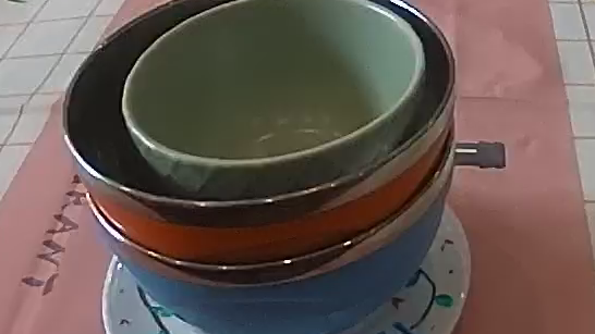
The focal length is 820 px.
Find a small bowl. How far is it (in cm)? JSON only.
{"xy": [218, 231], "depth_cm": 21.7}
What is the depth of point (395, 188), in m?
0.227
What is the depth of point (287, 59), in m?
0.286
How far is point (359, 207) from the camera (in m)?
0.222
